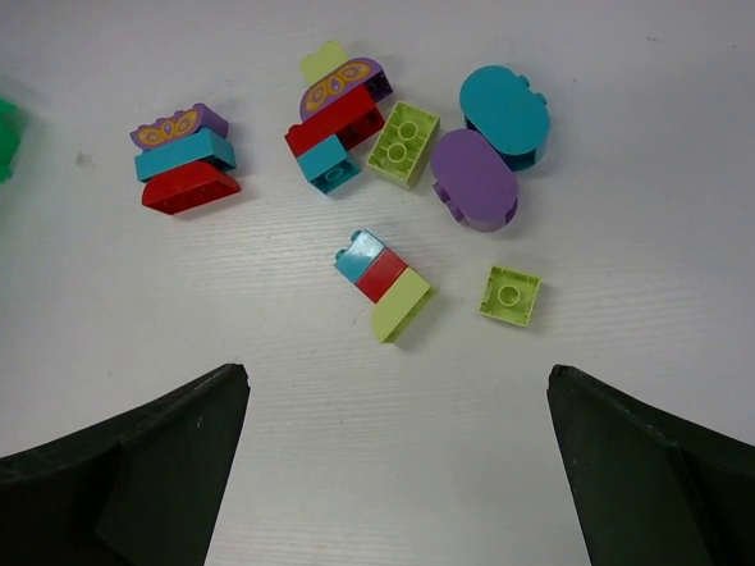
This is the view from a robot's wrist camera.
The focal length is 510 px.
Input: Advance the TCP 170 millimeters along its approach direction: would it remain short of the pale yellow-green lego located at 406,297? Format: JSON
Output: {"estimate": false}
Input: Side offset from my fingertips to the pale yellow-green lego located at 406,297? Report lengths in mm. Format: JSON Use signs: + is left.
Output: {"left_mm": -6}
